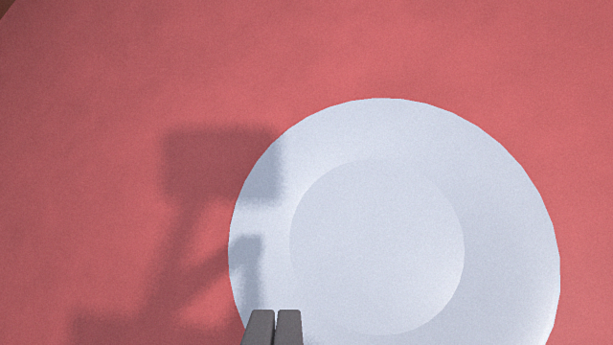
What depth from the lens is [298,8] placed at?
0.929 feet

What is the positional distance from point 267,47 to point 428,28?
14.7 cm

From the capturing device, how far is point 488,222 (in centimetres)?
17.9

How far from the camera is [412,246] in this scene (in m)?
0.19

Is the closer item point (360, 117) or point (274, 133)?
point (360, 117)

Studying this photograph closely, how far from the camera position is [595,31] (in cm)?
20.1

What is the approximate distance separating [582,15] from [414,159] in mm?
162

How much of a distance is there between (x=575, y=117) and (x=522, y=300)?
0.13 meters

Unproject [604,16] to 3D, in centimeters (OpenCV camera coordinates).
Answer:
(21.3, -11.1, 20.2)

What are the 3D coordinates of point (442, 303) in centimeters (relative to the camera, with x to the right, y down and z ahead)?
(8.6, 8.3, 17.8)

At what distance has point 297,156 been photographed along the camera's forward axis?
0.740ft

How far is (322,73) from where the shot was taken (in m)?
0.25

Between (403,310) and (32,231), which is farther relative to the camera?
(32,231)

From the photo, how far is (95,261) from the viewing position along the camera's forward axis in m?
0.27

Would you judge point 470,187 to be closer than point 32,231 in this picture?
Yes

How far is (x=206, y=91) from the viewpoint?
0.940 feet

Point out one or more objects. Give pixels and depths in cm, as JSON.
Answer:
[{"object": "plate", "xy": [395, 232], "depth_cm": 19.7}]

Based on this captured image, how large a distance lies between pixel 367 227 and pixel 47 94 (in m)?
0.43
